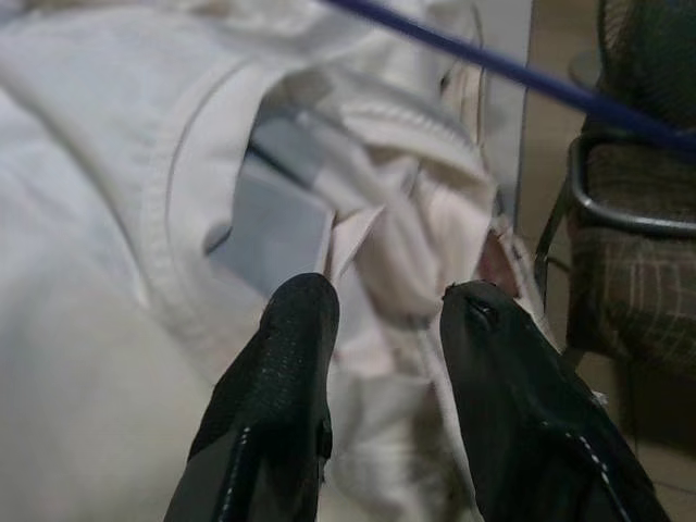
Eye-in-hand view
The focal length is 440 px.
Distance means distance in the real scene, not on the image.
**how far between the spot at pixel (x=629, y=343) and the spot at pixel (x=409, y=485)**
Around 595 millimetres.

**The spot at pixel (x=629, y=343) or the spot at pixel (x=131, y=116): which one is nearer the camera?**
The spot at pixel (x=131, y=116) is nearer the lens.

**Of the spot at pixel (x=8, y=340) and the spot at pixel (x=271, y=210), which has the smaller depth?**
The spot at pixel (x=8, y=340) sits closer.

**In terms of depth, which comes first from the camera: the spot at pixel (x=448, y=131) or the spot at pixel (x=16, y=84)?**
Going with the spot at pixel (x=16, y=84).

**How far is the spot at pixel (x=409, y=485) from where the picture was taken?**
Roughly 108 millimetres from the viewpoint.

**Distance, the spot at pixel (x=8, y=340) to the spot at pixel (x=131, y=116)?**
My estimate is 74 millimetres.

